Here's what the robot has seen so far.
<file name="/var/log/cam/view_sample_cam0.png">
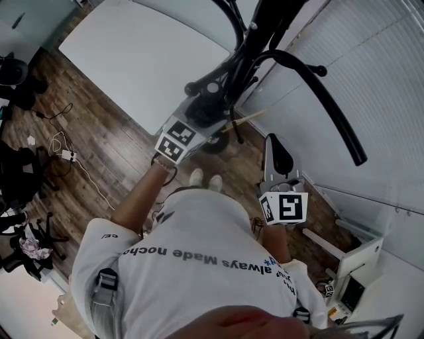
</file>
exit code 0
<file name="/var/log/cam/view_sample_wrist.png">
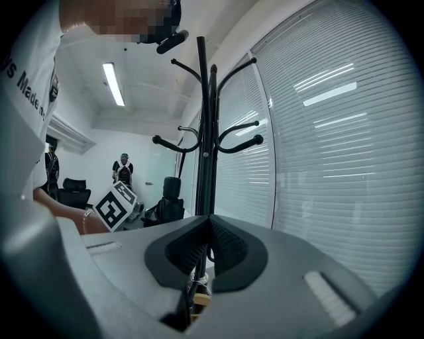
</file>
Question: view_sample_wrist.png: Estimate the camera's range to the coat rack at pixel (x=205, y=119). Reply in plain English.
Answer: From the lens, the coat rack at pixel (x=205, y=119) is about 11.0 inches away.

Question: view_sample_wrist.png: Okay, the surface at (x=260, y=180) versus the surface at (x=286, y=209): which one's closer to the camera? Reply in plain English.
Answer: Between the surface at (x=286, y=209) and the surface at (x=260, y=180), the nearer to the camera turns out to be the surface at (x=286, y=209).

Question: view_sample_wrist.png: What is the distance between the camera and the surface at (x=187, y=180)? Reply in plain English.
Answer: The surface at (x=187, y=180) has a depth from the camera of 84.8 inches.

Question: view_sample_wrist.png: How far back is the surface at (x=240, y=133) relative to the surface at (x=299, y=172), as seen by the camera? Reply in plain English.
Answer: Relative to the camera, the surface at (x=240, y=133) is deeper than the surface at (x=299, y=172) by 16.0 inches.

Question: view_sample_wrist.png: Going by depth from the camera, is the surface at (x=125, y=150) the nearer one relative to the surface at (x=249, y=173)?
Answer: No.

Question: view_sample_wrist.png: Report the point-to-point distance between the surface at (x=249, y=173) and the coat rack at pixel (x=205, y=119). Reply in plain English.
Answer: A string stretched from the surface at (x=249, y=173) to the coat rack at pixel (x=205, y=119) would measure 21.2 inches.

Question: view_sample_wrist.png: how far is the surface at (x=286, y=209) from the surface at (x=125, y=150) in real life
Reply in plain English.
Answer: Between the surface at (x=125, y=150) and the surface at (x=286, y=209), the distance is 172.4 inches.

